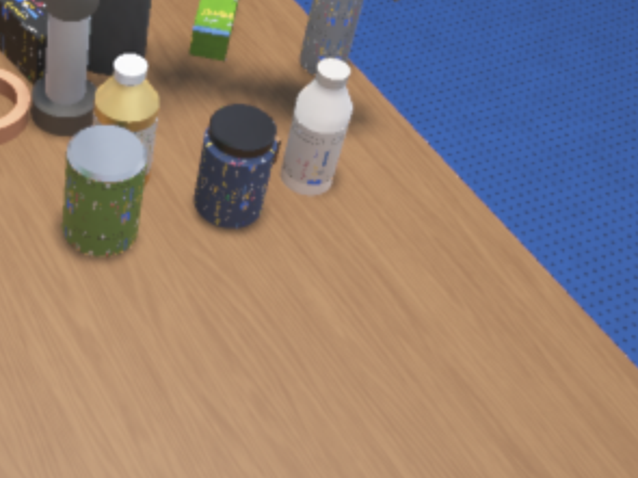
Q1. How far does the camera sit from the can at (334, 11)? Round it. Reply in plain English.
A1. Depth: 1.3 m.

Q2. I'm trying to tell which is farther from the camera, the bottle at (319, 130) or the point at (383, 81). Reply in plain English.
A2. The point at (383, 81), I'd say.

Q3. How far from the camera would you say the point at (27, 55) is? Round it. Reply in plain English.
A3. It's roughly 1.2 m from the lens.

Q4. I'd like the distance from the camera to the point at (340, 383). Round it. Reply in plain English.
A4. Close to 1.1 m.

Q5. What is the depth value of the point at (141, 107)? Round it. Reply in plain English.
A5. The depth is 1.1 m.

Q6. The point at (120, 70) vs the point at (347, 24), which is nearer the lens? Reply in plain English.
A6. The point at (120, 70) is closer.

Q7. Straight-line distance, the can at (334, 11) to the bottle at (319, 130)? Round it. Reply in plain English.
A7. Roughly 0.2 m.

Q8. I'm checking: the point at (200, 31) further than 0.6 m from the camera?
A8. Yes

